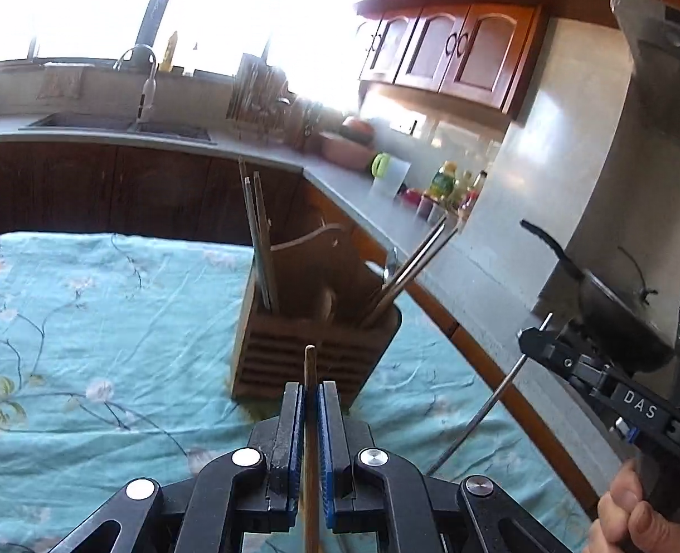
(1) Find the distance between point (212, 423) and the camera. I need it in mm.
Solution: ~291 mm
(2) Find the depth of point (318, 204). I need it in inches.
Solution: ~45.9 in
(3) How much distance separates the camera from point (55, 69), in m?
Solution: ~0.964 m
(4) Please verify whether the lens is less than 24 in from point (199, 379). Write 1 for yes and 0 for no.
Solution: 1
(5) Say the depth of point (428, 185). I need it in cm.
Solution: ~146.6 cm
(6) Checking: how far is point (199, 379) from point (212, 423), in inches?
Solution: ~2.3 in
